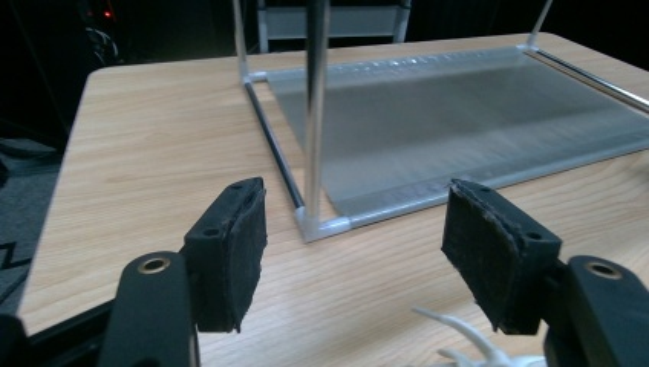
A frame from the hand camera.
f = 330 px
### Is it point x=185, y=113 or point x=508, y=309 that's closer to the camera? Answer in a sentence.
Comparing how far point x=185, y=113 and point x=508, y=309 are from the camera, the nearer is point x=508, y=309.

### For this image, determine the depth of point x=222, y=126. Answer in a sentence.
The z-distance from the camera to point x=222, y=126 is 13.6 inches.

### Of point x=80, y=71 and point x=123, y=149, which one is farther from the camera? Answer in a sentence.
From the camera's viewpoint, the farther of point x=123, y=149 and point x=80, y=71 is point x=80, y=71.

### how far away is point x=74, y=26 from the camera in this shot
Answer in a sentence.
Measured from the camera, point x=74, y=26 is 40.4 inches away.

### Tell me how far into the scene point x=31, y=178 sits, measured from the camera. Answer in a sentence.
From where the picture was taken, point x=31, y=178 is about 43.7 inches away.

